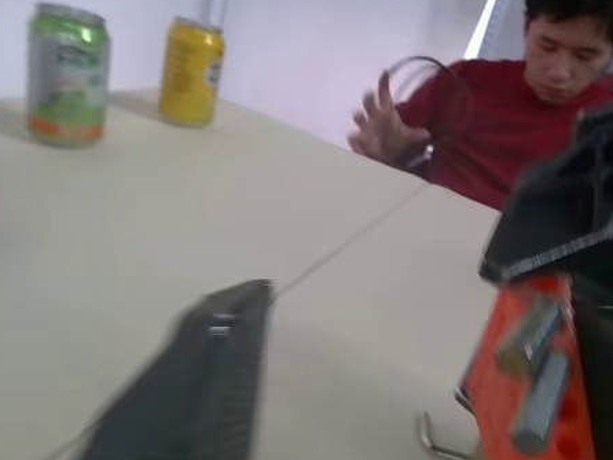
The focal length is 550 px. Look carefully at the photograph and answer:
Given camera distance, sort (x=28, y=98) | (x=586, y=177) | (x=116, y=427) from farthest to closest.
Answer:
(x=28, y=98)
(x=586, y=177)
(x=116, y=427)

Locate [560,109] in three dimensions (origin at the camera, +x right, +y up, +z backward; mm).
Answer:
(448, 215, -932)

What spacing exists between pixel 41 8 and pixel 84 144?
0.364 ft

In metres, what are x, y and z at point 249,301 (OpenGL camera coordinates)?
(-0.009, -0.012, -0.088)

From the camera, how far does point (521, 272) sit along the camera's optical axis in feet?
0.255

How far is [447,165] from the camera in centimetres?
101.8

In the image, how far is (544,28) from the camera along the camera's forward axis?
879 millimetres

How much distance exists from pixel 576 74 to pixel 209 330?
0.979 metres

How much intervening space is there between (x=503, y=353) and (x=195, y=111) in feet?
1.918

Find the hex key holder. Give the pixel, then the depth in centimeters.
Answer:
(538, 433), 6.4 centimeters

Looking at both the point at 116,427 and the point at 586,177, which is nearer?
the point at 116,427

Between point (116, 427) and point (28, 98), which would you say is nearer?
point (116, 427)

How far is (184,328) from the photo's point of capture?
8.0 centimetres

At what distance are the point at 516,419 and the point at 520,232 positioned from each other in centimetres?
2.9

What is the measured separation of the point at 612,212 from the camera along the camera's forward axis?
8.2cm

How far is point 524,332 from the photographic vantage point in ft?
0.239

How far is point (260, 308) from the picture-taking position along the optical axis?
94mm

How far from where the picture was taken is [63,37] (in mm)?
455
